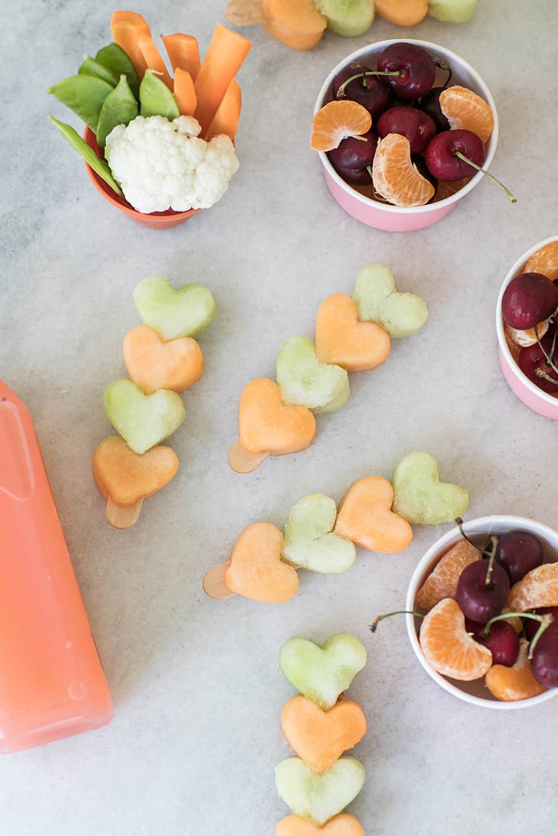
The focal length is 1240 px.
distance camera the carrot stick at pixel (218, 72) around 59.8cm
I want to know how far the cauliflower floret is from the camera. around 59.7cm
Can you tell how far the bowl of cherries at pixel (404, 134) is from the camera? around 60.6cm
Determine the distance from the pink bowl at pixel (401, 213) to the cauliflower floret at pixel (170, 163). around 11.8cm
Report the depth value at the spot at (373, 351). around 62.4cm
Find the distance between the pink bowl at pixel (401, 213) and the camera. around 62.2cm
